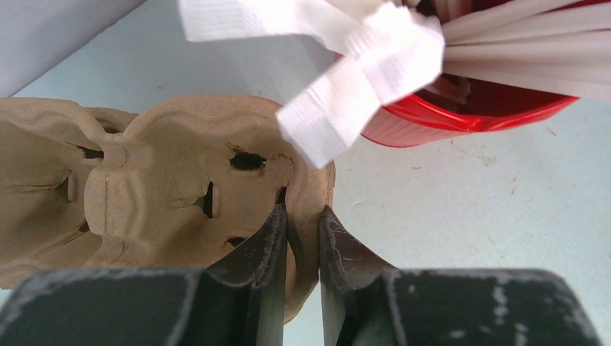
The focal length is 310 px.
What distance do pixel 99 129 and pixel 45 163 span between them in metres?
0.07

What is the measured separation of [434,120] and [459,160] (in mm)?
154

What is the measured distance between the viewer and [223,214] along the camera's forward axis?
18.8 cm

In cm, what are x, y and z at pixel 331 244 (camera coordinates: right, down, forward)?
(0.7, 2.1, 9.5)

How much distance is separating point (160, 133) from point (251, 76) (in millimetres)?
137

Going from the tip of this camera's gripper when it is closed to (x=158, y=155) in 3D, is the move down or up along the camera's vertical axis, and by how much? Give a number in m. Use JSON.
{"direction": "up", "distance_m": 0.027}

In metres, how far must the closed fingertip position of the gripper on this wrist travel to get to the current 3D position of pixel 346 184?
0.11

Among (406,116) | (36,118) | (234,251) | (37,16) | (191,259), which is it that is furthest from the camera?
(37,16)

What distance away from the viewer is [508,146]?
238 mm

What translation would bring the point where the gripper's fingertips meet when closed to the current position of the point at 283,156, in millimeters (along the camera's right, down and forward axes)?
(-12, -28, 25)

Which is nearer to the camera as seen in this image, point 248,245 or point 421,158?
point 248,245

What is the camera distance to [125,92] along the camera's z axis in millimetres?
271

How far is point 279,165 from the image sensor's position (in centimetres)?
18.2

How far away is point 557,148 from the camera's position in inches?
9.21

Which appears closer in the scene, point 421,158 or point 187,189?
point 187,189

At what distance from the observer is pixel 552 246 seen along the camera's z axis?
237 mm

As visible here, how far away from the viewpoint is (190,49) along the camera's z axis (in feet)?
0.87

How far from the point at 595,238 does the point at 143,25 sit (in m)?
0.41

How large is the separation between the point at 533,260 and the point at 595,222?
5.3cm

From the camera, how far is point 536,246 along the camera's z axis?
238 millimetres

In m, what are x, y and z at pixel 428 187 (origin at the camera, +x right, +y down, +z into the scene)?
(0.096, 0.010, 0.246)

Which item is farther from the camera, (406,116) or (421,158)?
(421,158)

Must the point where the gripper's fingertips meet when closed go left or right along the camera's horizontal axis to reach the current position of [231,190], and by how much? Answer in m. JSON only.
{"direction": "left", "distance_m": 0.044}

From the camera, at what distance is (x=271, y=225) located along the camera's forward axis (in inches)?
4.44

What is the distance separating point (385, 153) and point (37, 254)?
0.23 m

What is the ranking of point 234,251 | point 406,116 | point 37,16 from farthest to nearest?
point 37,16 > point 406,116 > point 234,251

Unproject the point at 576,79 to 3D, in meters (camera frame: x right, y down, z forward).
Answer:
(0.082, -0.029, 0.093)
